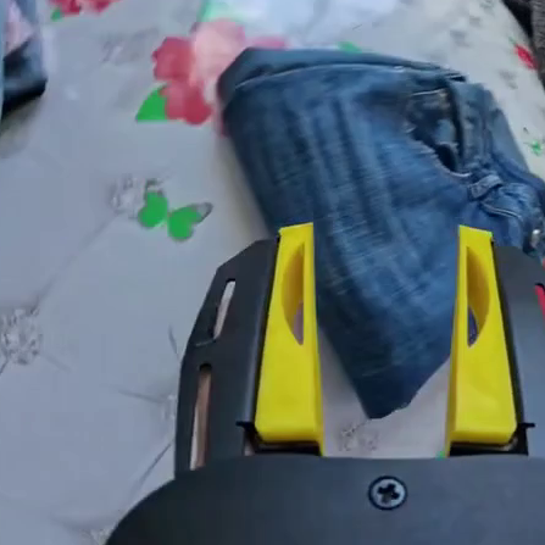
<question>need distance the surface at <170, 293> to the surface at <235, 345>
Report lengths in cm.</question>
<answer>approximately 16.1 cm</answer>
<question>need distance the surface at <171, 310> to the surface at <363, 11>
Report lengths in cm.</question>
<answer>approximately 42.2 cm</answer>
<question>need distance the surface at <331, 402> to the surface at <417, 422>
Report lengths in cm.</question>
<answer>approximately 8.4 cm</answer>
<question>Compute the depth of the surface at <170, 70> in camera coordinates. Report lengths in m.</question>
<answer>approximately 0.267 m</answer>
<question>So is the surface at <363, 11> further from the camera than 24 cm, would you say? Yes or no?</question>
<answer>yes</answer>
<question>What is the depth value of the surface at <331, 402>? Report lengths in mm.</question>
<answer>approximately 247 mm</answer>
